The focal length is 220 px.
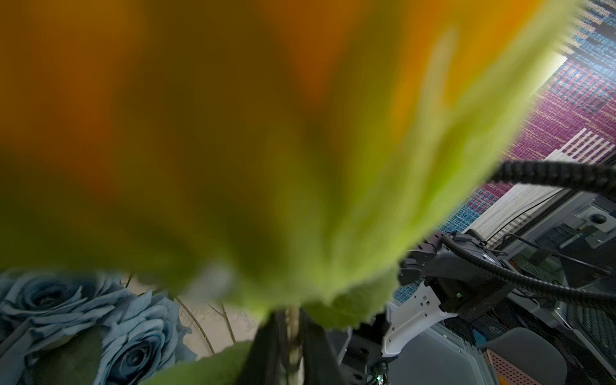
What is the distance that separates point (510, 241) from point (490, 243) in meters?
0.05

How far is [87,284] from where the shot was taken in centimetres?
15.9

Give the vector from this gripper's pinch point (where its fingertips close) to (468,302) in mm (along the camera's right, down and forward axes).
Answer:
(293, 135, 273)

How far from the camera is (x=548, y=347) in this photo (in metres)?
0.85

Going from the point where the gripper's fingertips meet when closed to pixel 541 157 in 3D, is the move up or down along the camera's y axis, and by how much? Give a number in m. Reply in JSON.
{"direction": "up", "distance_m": 0.121}

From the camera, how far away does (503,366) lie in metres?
0.85

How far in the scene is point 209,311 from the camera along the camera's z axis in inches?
20.80

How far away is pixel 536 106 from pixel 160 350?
2.682 ft

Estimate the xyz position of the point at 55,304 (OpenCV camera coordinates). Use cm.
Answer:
(-15.9, 7.3, 14.1)

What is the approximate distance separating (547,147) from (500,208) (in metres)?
0.18

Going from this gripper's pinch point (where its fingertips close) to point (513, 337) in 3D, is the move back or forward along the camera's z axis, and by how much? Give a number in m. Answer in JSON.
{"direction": "forward", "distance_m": 0.781}

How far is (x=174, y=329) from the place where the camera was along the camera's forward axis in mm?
177

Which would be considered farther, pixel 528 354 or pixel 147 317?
pixel 528 354

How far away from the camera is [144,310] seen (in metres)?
0.17

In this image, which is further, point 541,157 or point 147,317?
point 541,157

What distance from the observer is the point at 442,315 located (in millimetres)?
414

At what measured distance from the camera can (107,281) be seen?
0.17m

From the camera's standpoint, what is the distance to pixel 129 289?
0.17 m

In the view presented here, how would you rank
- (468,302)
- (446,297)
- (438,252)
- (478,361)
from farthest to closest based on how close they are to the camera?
(478,361)
(446,297)
(468,302)
(438,252)

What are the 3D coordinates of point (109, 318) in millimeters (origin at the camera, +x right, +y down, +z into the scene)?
(-136, 89, 155)

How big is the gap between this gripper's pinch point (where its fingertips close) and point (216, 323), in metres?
0.53

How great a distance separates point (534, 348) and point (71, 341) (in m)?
1.40

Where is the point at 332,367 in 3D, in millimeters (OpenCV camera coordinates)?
(10, 47, 60)

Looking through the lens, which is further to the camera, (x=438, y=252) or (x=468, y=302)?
(x=468, y=302)

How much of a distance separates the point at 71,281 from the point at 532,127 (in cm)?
85.8

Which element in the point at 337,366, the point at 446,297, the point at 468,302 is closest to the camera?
the point at 337,366
